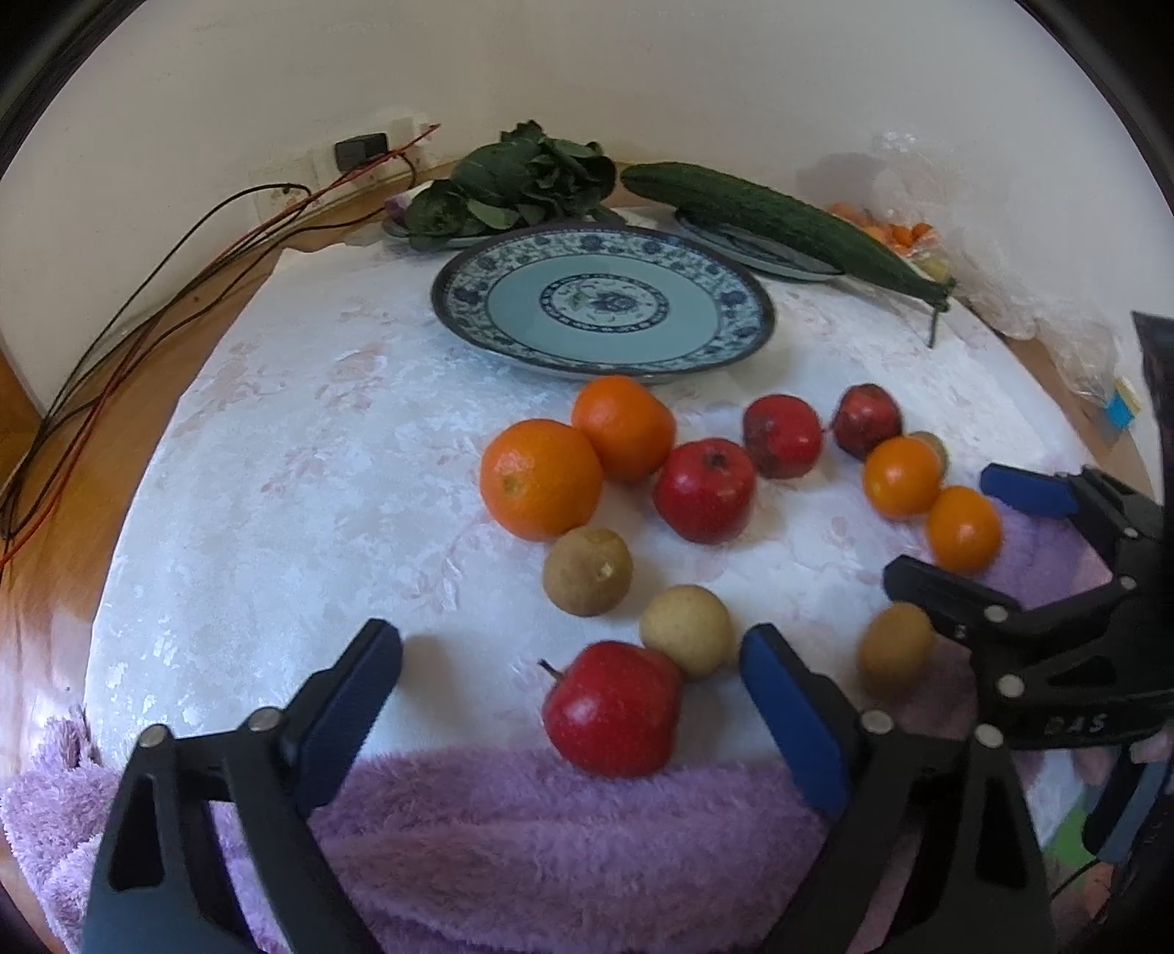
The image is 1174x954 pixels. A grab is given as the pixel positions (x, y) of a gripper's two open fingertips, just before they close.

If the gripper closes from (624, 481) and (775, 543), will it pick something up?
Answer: Yes

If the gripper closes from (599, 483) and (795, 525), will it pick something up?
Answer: Yes

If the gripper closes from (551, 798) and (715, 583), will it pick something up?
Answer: Yes

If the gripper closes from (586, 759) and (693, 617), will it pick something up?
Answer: No

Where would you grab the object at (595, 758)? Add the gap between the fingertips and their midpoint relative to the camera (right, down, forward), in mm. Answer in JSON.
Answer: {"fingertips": [[518, 806], [737, 575]], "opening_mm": 86, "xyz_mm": [19, 46, 104]}

